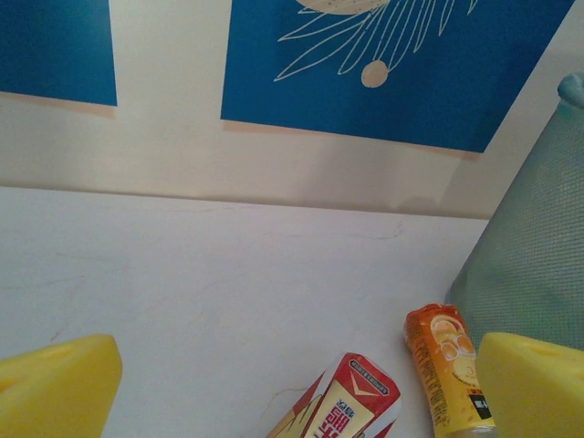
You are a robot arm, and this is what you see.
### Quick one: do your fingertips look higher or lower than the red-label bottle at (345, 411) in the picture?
The fingertips are higher in the picture.

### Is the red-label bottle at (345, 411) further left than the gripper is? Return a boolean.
False

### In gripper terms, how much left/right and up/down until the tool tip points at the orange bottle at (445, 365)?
In its own frame, the gripper should go toward the orange bottle at (445, 365) by 14 cm right and 19 cm down.

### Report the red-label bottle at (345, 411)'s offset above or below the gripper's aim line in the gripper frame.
In the eye-in-hand camera, the up/down gap between the gripper's aim and the red-label bottle at (345, 411) is 17 cm down.

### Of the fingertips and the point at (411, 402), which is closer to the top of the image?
The fingertips are closer to the top edge than the point at (411, 402).

